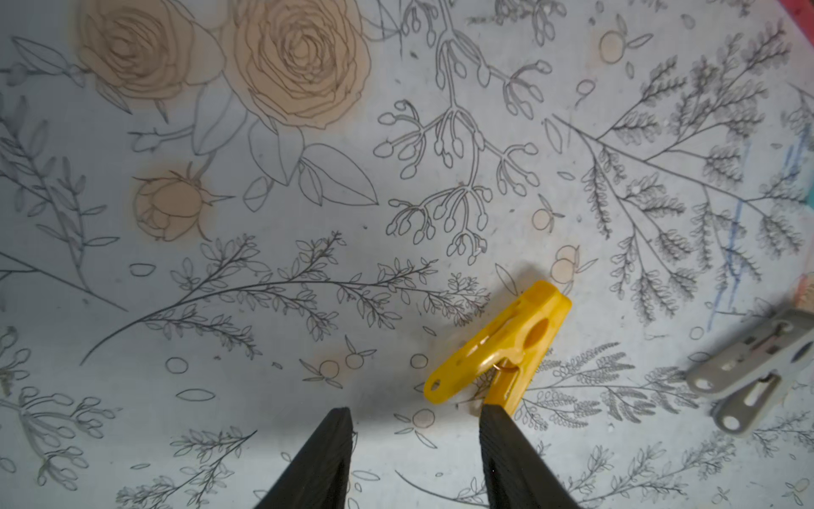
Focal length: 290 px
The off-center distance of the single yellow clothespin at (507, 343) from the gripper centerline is 3.2cm right.
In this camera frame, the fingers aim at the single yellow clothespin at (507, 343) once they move up.
